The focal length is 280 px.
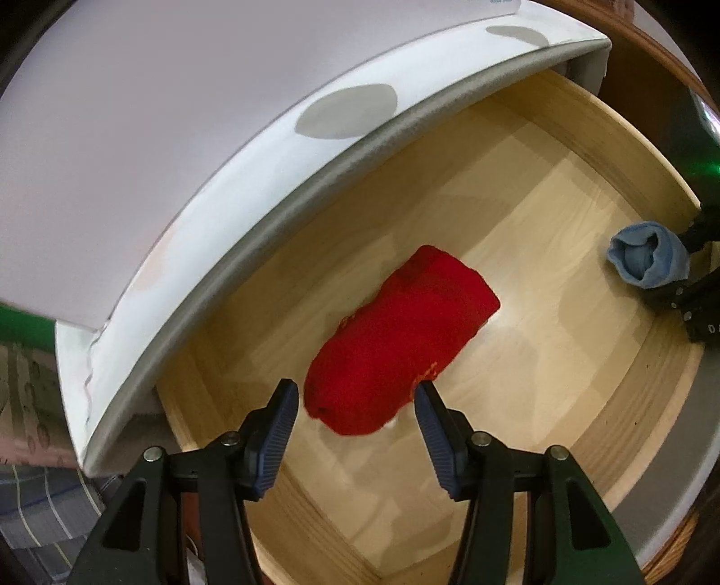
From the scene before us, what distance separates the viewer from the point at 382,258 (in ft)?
0.64

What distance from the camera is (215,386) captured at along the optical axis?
18.2cm

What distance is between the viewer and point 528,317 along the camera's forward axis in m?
0.16

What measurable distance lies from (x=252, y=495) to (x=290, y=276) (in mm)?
171

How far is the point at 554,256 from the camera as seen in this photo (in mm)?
160

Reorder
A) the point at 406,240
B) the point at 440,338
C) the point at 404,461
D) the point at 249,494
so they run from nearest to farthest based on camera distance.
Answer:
the point at 249,494 → the point at 440,338 → the point at 404,461 → the point at 406,240

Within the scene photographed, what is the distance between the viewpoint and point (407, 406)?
16.8 cm

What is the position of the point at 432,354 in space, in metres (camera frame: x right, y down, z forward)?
(0.038, 0.022, 0.130)

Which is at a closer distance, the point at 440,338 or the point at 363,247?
the point at 440,338

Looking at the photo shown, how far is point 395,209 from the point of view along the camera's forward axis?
0.20 meters

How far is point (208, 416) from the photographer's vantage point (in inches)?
6.01

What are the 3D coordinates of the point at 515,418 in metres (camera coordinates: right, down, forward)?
(0.102, 0.069, 0.146)

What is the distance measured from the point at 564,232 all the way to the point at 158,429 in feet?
1.04

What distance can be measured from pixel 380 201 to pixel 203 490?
0.694ft

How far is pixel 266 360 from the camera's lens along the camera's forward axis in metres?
0.20

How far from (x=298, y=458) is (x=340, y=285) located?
130mm

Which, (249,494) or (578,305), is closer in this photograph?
(249,494)

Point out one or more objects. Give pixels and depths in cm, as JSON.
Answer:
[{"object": "wooden drawer", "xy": [563, 189], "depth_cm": 16.6}]
